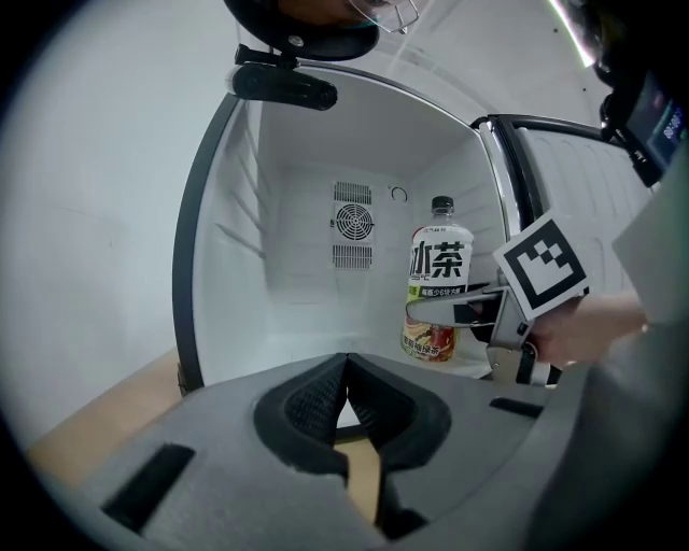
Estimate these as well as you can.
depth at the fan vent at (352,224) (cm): 35.0
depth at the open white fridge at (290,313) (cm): 31.6
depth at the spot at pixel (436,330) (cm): 17.3
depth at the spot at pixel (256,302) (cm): 23.9
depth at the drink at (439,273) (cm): 17.2
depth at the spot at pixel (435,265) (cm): 17.3
